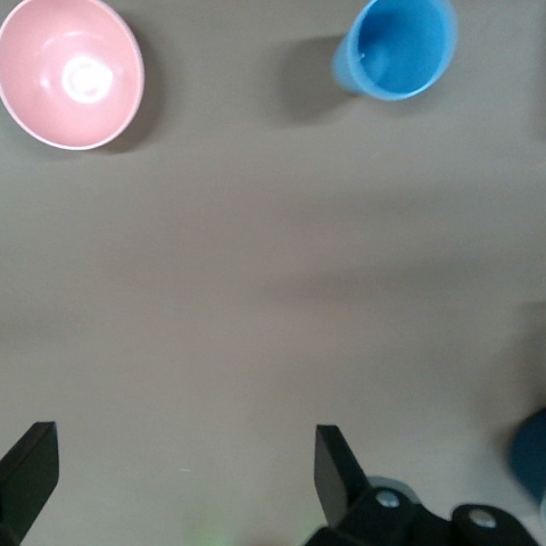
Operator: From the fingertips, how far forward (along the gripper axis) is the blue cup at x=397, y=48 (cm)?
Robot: 29.2
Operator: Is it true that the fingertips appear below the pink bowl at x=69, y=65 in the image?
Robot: yes
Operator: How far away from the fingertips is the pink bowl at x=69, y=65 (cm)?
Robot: 42.2
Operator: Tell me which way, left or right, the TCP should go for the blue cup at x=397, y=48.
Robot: right
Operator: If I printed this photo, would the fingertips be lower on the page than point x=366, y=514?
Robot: no
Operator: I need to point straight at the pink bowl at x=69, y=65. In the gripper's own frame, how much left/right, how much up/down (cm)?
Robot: left 14.1 and up 24.0
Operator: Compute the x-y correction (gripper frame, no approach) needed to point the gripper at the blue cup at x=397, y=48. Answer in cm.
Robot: right 18.7 and up 24.9
